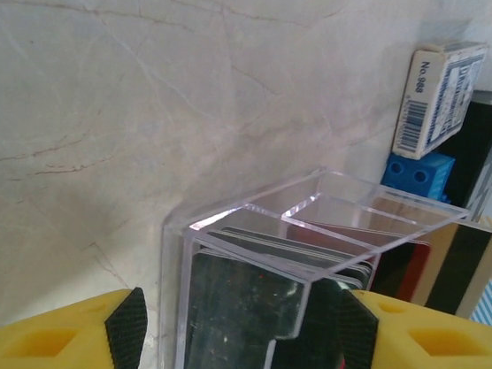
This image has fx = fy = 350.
Question: Operator question: is the small blue plastic block @ 422,177 to the gripper's left in this view? Answer in JSON.
Answer: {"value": false}

Question: Tell me the along-axis distance from the gripper's tips to the small blue plastic block @ 422,177. (Unit: cm) Answer in JSON.
Answer: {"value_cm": 13.5}

